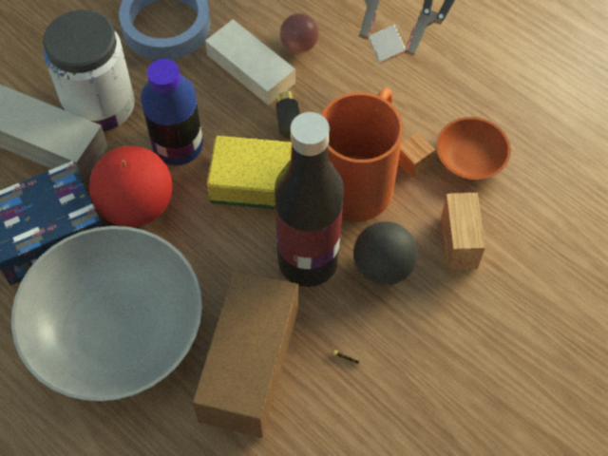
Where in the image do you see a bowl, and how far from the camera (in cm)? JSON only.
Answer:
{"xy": [473, 147], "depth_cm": 104.3}

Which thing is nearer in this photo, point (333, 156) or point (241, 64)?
point (333, 156)

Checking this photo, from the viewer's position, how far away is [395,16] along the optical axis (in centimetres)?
113.0

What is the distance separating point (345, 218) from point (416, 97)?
0.561 feet

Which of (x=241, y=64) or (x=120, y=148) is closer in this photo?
(x=120, y=148)

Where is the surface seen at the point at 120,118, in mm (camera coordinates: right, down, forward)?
(-192, -115, 1044)

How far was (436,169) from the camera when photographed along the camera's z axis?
103.5 centimetres

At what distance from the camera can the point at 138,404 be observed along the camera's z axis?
3.002 feet

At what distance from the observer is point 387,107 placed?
94.2 cm

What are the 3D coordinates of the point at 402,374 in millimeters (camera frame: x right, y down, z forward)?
(91, 136, 929)

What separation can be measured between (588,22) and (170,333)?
0.587 metres

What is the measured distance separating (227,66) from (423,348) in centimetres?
37.6

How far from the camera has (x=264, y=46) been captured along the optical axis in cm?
107.8

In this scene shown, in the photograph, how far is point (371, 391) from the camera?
36.27 inches

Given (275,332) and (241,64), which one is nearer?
(275,332)

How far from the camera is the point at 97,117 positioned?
102.4 cm

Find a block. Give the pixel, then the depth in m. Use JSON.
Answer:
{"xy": [250, 62], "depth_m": 1.068}

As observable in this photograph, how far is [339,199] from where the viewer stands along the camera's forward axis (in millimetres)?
856

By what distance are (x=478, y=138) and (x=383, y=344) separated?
253mm
